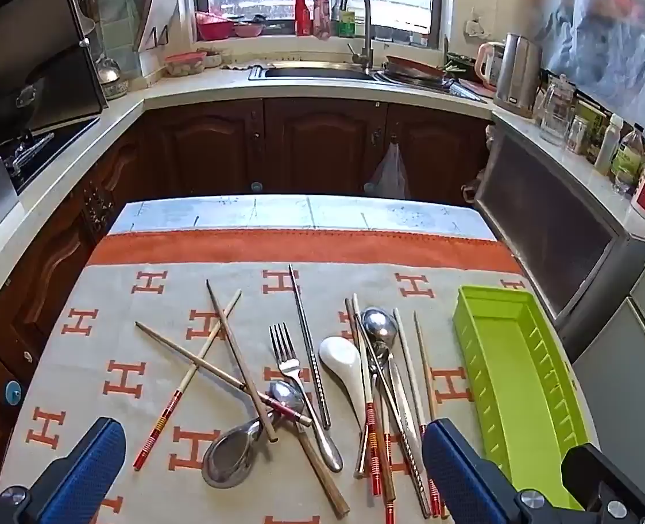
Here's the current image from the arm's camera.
> Give me the depth of pixel column 507, row 141. [centimeters] Digits only.
95.7
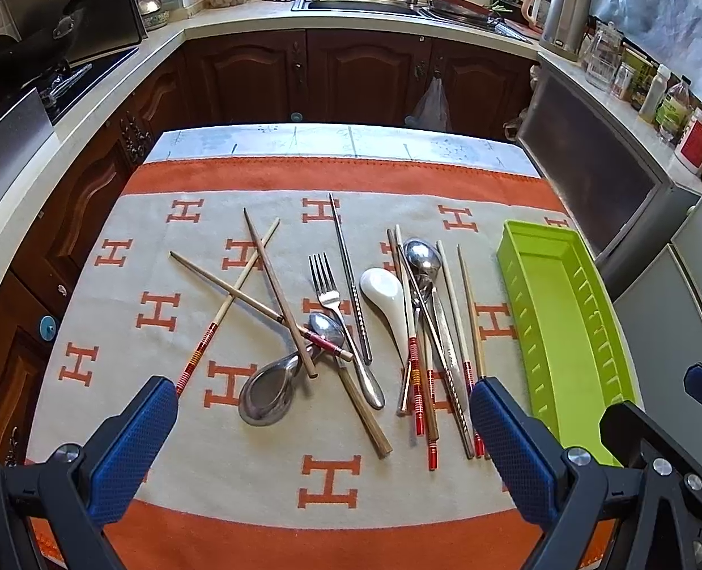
> Give me the depth of pixel column 491, row 187. [centimeters] Digits only.
47.8
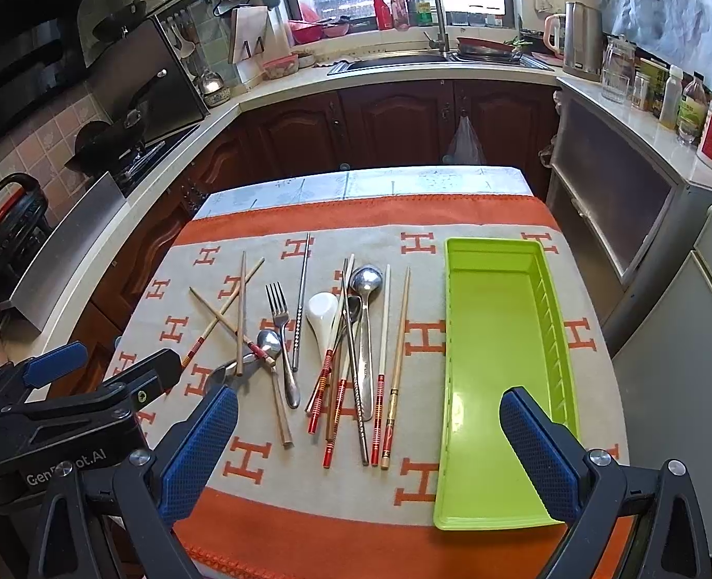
> Give me the depth of pixel column 297, row 244. [centimeters] Digits only.
47.1
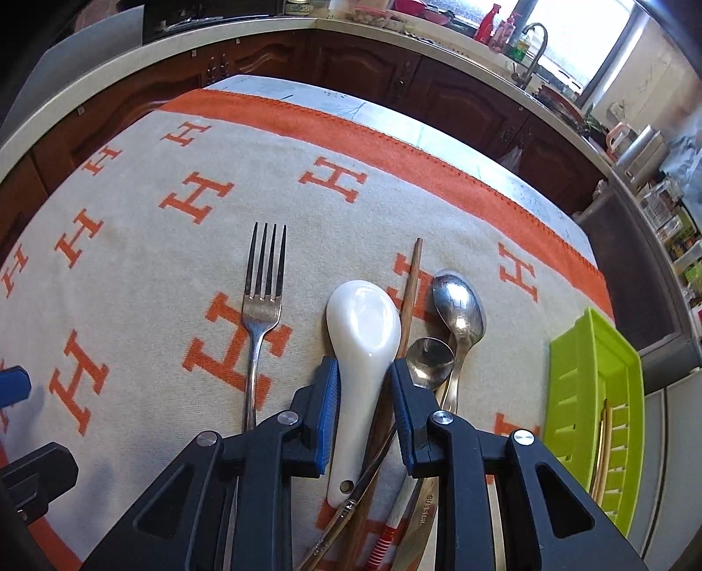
> Give me the depth of pixel column 351, row 451. [centimeters] Digits only.
10.6
